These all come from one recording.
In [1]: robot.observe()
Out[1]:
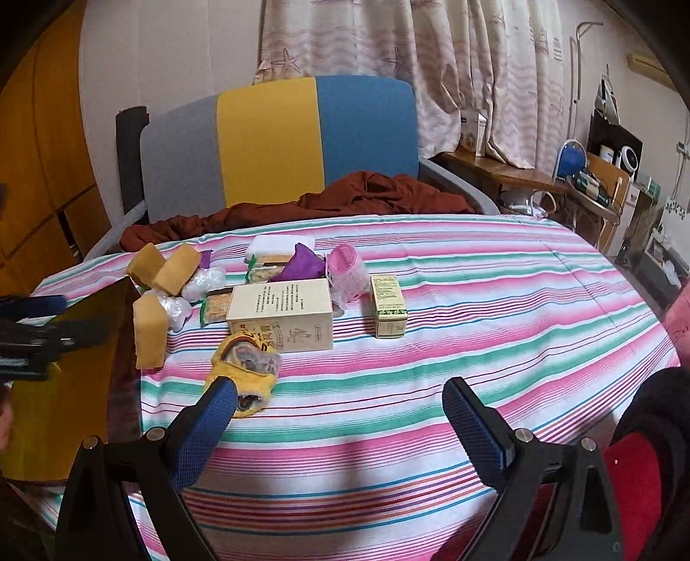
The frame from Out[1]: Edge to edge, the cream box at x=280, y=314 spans 4 in.
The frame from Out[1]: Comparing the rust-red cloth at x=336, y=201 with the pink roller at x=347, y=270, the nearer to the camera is the pink roller.
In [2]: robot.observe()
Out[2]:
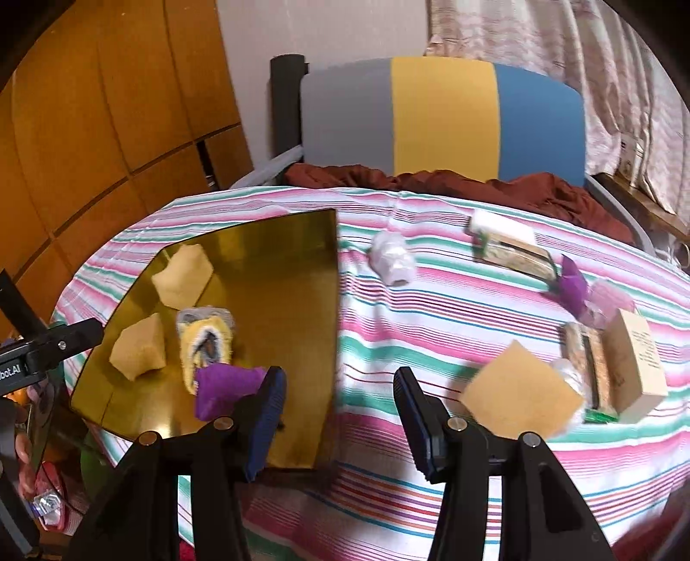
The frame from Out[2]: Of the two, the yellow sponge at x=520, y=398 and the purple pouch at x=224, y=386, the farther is the purple pouch.
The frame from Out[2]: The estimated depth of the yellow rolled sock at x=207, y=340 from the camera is 8 in.
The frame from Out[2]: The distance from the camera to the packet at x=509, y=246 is 10 in.
